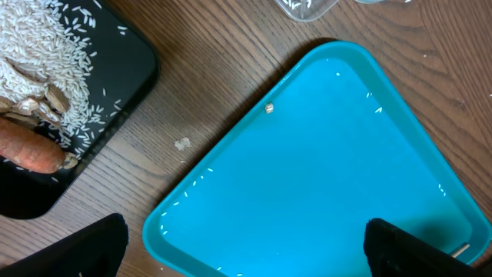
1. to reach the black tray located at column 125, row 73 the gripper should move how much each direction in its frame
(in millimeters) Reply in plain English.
It's 103 mm left, 30 mm up and 144 mm forward.
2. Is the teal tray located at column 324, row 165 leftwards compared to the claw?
No.
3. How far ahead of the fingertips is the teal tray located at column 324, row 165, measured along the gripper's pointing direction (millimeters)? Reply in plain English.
About 168 mm along the axis.
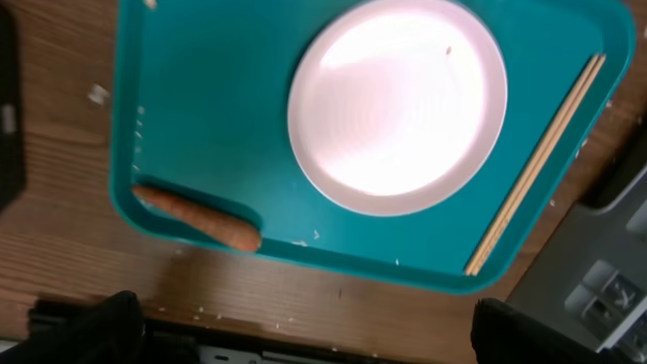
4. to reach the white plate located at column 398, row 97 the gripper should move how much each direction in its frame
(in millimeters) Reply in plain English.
It's 80 mm right, 9 mm up and 239 mm forward.
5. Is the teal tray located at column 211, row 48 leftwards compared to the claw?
Yes.
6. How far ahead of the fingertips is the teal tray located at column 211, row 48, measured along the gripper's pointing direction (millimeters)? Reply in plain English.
About 231 mm along the axis.
